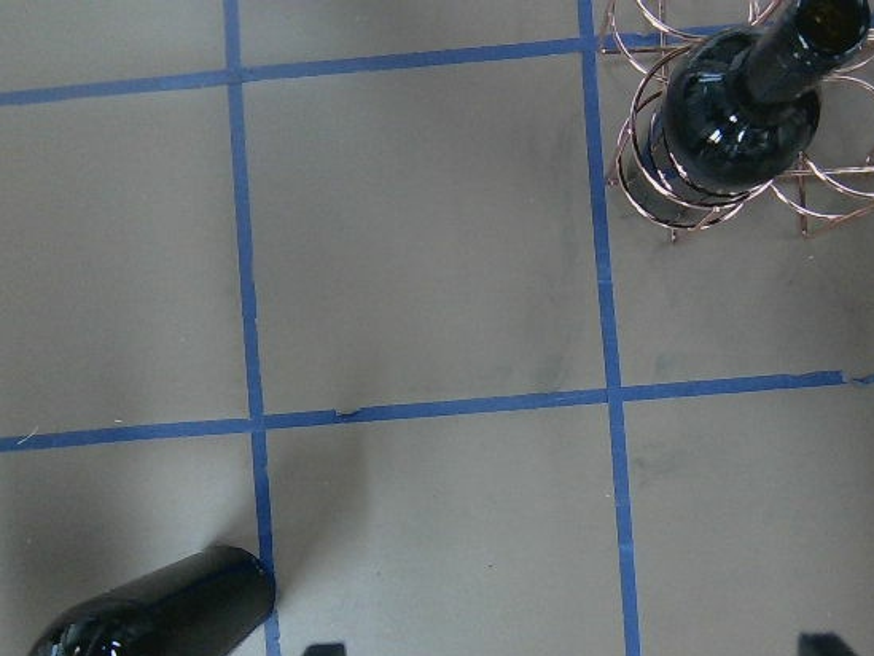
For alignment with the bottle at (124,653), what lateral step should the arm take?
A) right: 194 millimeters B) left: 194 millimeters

B

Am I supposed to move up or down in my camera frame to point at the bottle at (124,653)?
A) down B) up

A

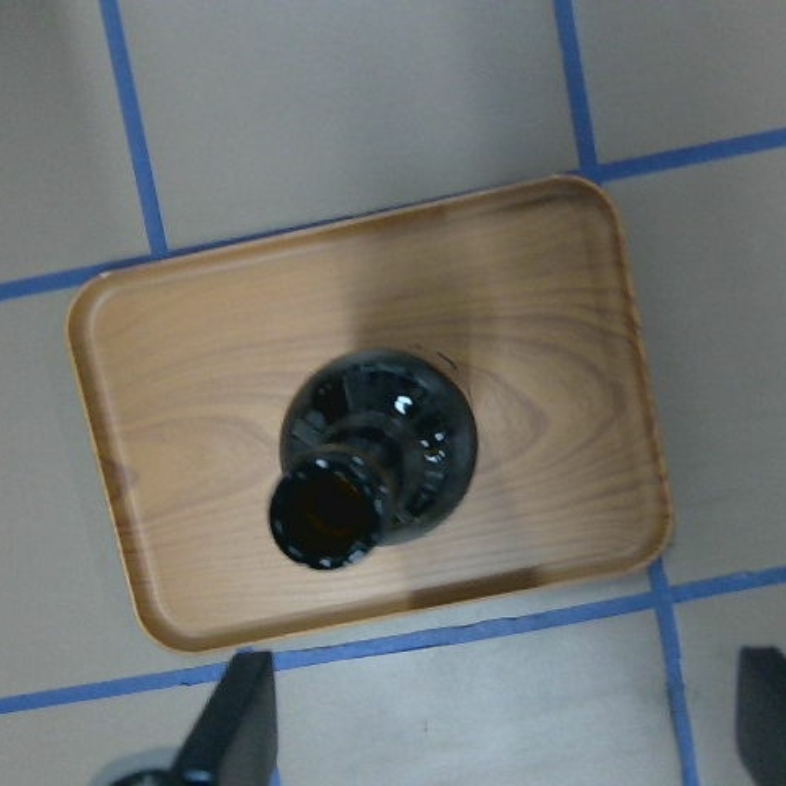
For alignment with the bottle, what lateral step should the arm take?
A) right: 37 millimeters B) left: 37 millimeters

B

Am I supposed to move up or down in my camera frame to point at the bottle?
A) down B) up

B

